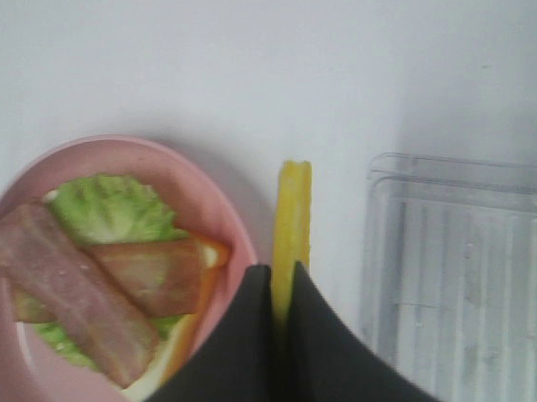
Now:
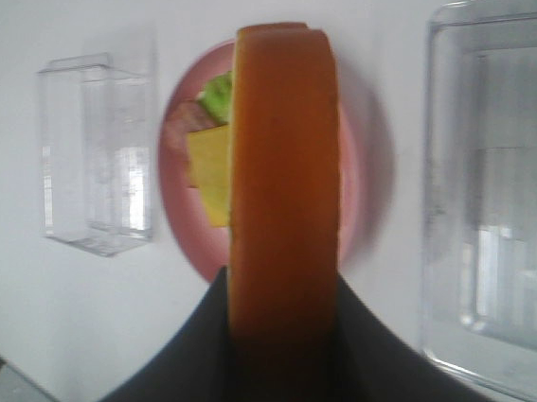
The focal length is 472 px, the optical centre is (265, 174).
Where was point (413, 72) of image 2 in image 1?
[326, 207]
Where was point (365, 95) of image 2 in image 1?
[269, 224]
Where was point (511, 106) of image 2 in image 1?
[430, 261]
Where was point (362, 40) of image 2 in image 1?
[269, 161]
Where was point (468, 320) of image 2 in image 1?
out of view
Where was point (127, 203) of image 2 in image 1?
out of view
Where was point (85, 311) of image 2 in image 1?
out of view
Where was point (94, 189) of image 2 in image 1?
out of view
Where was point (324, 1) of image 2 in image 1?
[226, 109]
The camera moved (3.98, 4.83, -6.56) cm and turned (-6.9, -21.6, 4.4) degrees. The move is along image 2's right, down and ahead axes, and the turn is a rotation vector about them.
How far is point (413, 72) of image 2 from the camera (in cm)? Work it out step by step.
Match in image 1: (326, 207)
Lens distortion: small
Corrected for the turn = (326, 207) rotated by (6.9, 21.6, -4.4) degrees = (527, 137)
Parallax in x = 527 - 413 = 114 px
Pixels from centre = 527 - 265 = 262 px
Depth = (focal length · move right - pixels from centre · move ahead) / parallax = (472 · 3.98 - 262 · (-6.56)) / 114 = (1878.56 - (-1718.72)) / 114 = 3597.28 / 114 = 31.6 cm
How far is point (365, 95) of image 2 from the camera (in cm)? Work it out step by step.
Match in image 1: (269, 224)
Lens distortion: small
Corrected for the turn = (269, 224) rotated by (6.9, 21.6, -4.4) degrees = (458, 160)
Parallax in x = 458 - 365 = 93 px
Pixels from centre = 458 - 265 = 193 px
Depth = (focal length · move right - pixels from centre · move ahead) / parallax = (472 · 3.98 - 193 · (-6.56)) / 93 = (1878.56 - (-1266.08)) / 93 = 3144.64 / 93 = 33.8 cm
